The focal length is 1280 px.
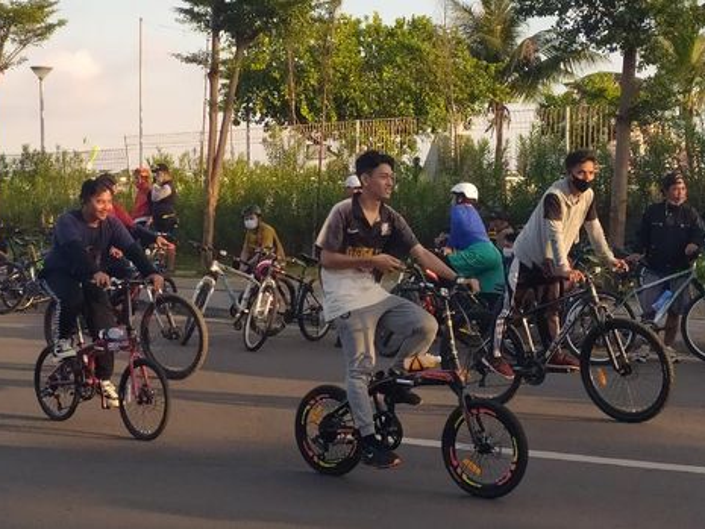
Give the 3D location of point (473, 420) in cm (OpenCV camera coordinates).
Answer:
(64, 82, 675)

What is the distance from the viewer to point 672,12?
54.3 ft

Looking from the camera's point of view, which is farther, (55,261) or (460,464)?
(55,261)

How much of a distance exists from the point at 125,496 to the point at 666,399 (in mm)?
3871

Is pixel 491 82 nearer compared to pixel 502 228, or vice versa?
pixel 502 228

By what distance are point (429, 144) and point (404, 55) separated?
19.9 m

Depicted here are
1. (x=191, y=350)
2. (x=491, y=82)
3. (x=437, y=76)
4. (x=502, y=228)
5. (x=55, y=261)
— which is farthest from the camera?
(x=491, y=82)

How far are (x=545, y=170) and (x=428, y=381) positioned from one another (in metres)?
14.8

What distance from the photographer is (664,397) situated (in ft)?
29.1

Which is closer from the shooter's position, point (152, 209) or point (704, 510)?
point (704, 510)

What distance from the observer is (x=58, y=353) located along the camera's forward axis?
9.01 metres

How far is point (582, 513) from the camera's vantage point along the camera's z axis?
6718mm

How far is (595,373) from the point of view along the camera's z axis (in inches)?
362

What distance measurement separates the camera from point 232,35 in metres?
21.2

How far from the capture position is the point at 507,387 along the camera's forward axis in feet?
31.7

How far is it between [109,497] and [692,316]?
6710 millimetres

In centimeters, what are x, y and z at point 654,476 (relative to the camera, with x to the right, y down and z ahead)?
(176, 124, 752)

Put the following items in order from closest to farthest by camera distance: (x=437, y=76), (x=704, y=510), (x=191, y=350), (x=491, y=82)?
(x=704, y=510) < (x=191, y=350) < (x=437, y=76) < (x=491, y=82)

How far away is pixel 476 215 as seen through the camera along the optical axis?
1169 centimetres

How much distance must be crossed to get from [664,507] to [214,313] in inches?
417

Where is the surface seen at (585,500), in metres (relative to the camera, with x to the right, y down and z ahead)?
(1.27, 1.28, 6.97)

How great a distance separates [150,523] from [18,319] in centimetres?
1088

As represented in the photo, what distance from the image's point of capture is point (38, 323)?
53.5 feet
